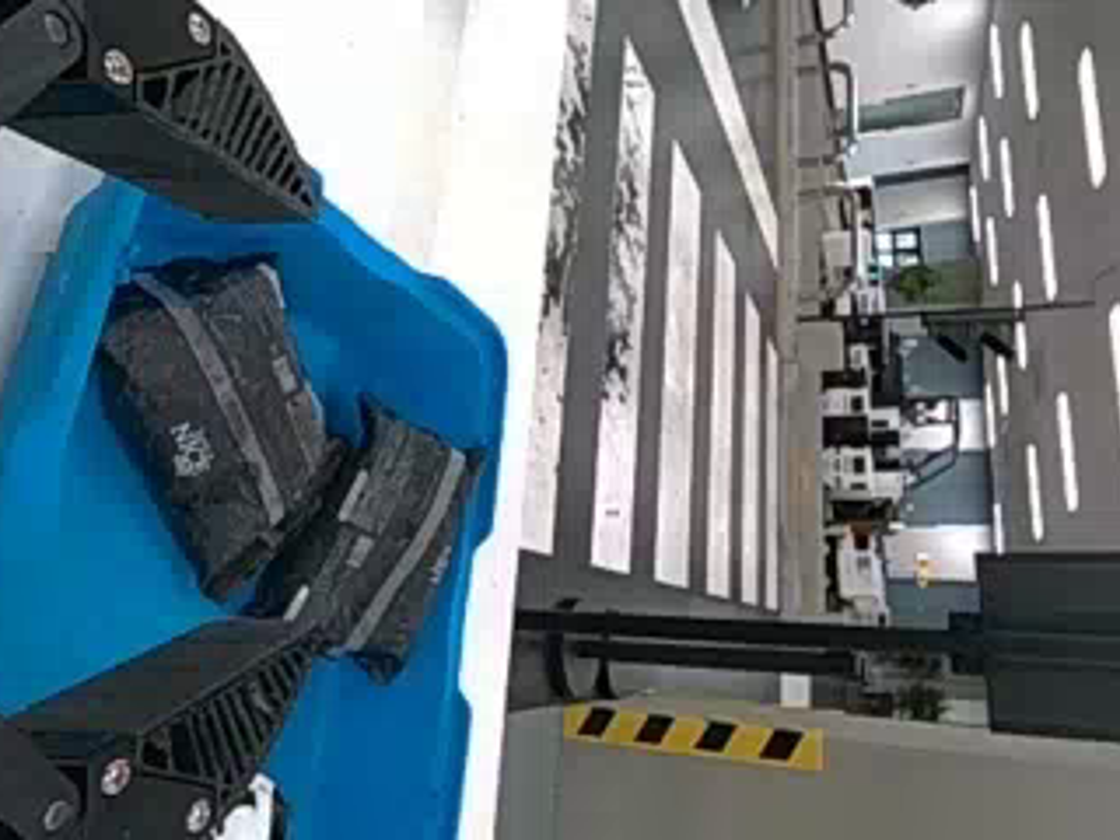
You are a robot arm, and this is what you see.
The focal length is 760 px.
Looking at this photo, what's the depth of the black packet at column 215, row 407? approx. 0.29 meters
